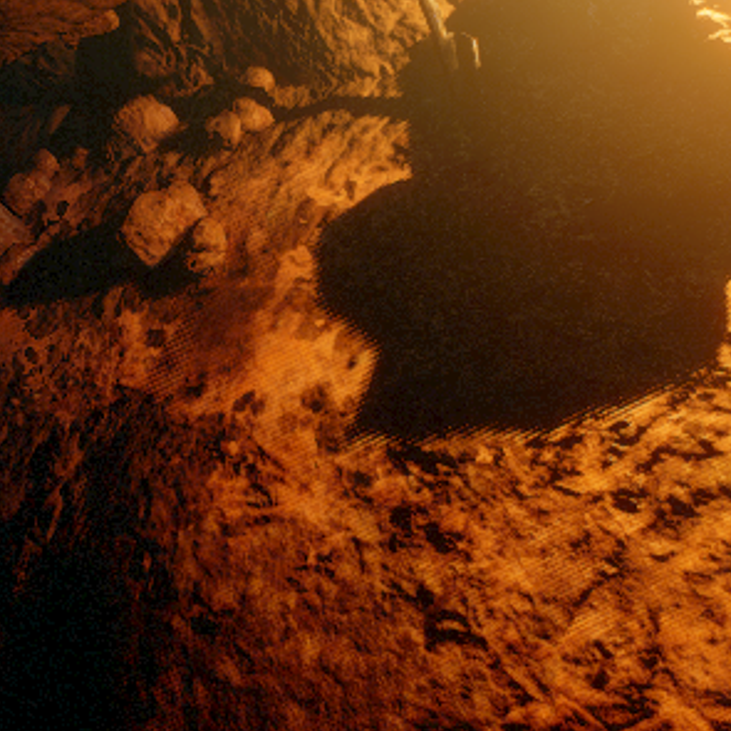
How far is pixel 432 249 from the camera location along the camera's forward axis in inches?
103

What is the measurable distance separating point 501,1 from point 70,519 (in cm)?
242

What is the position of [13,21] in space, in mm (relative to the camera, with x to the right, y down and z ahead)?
(-1342, -1324, 2728)

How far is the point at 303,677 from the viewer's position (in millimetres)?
2120

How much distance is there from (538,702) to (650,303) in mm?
1034

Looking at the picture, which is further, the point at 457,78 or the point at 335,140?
the point at 335,140

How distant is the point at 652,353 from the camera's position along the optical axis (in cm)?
224

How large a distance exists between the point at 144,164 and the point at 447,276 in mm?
1790

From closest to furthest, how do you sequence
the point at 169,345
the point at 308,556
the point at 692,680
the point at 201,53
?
the point at 692,680
the point at 308,556
the point at 169,345
the point at 201,53

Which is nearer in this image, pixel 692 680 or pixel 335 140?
pixel 692 680

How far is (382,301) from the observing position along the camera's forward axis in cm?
254

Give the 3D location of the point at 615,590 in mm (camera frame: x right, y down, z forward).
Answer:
(558, 515, 2104)

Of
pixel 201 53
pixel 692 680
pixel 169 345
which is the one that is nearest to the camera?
pixel 692 680

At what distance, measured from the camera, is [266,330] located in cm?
267

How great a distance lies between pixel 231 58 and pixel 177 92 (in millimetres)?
409

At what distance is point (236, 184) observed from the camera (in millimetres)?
3273

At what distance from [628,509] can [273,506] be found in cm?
91

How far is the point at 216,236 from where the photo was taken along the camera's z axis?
305 cm

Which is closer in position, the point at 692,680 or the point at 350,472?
the point at 692,680

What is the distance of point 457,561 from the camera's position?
218cm

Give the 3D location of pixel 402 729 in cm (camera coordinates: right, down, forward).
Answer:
(6, 84, 202)

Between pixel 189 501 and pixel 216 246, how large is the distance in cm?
108

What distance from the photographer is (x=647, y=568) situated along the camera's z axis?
208cm
